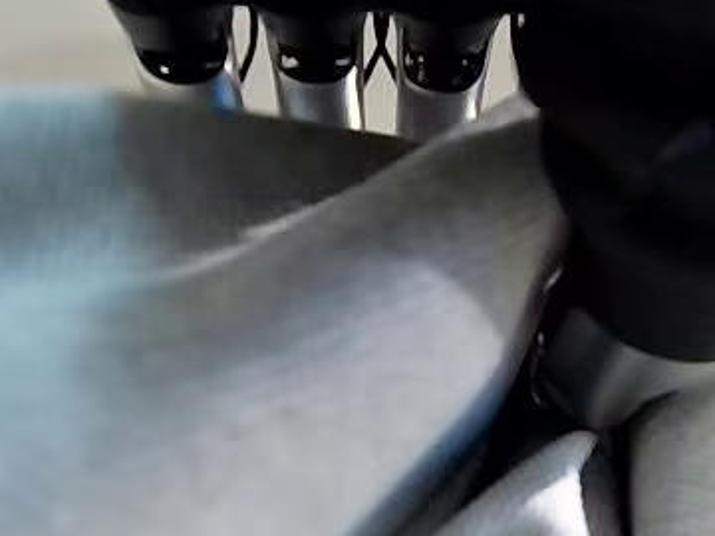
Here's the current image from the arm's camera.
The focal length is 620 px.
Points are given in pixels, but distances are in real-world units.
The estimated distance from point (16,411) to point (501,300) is 64 millimetres.
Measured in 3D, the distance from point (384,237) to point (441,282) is 10 millimetres.
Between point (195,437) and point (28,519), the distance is 20 millimetres.
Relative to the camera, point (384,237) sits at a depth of 85 millimetres.
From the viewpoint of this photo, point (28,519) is 72 millimetres away.
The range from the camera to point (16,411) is 79 millimetres.
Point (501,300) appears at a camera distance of 84 millimetres.
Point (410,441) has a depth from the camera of 78 millimetres.
